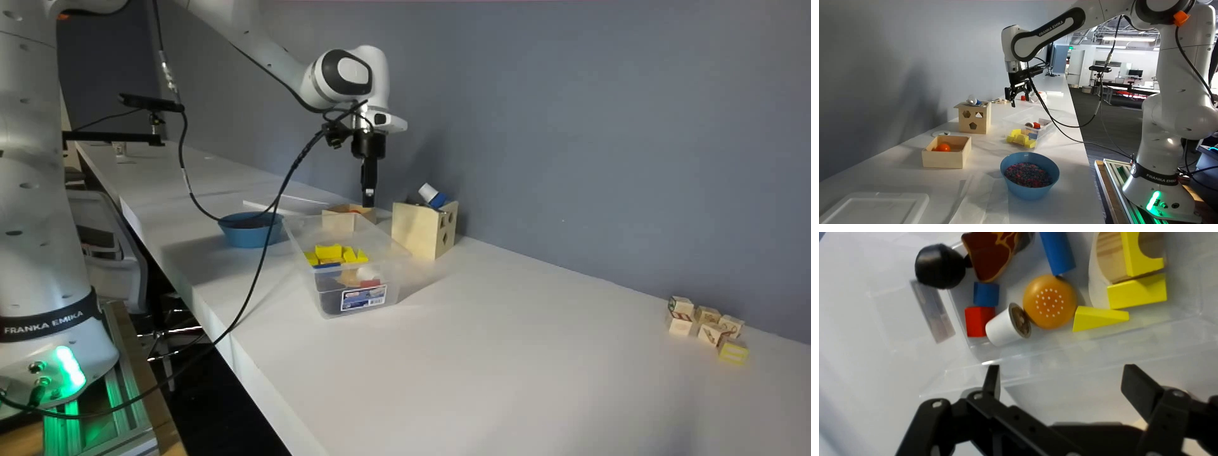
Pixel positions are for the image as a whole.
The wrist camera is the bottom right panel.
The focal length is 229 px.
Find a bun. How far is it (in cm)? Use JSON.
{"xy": [1050, 302], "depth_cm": 27.5}
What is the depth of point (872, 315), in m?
0.40
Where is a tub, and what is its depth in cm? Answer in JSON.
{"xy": [1062, 356], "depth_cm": 32.6}
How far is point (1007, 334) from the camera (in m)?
0.29
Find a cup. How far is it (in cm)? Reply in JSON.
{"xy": [1003, 327], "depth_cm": 28.7}
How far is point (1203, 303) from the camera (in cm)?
26.1
